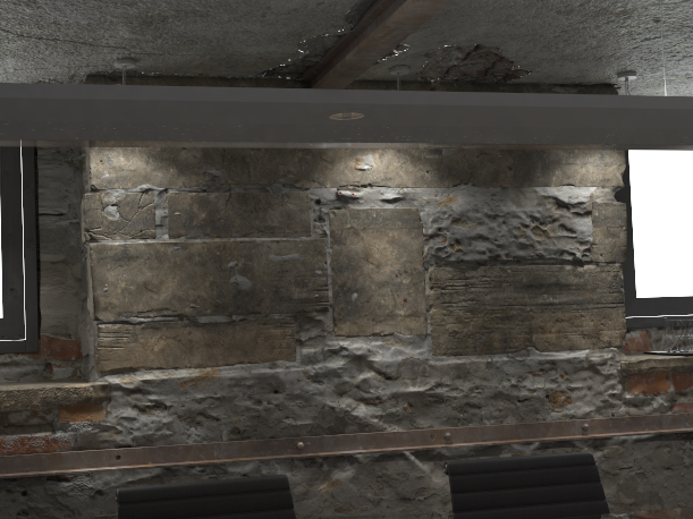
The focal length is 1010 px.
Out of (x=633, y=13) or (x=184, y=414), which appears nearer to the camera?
(x=633, y=13)

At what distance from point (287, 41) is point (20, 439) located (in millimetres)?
1577

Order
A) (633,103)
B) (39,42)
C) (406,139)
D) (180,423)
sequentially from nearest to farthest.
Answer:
(406,139), (633,103), (39,42), (180,423)

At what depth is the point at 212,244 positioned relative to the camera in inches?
139

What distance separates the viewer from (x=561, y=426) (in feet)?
12.7

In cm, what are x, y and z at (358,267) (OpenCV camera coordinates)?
(4, 3, 370)

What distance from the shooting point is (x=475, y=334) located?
3816mm

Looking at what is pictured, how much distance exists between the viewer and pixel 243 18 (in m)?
2.94

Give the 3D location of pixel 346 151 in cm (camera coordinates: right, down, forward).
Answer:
(0, -40, 372)

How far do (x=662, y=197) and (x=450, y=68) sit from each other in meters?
1.36

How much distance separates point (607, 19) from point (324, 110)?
1410 mm

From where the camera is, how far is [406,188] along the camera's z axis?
379 cm

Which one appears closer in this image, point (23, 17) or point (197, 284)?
point (23, 17)

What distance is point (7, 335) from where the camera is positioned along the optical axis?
3.66 m

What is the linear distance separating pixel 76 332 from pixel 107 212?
55 centimetres

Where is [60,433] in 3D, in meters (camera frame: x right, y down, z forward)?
(-0.96, 0.59, 3.33)

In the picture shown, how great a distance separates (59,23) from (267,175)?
0.99 metres

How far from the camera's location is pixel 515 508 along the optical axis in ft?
9.62

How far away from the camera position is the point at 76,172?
3781mm

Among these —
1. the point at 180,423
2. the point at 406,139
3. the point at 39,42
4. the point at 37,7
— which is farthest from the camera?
the point at 180,423

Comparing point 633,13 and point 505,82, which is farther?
point 505,82

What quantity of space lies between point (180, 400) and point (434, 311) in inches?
39.4

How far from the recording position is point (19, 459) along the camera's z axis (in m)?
3.28
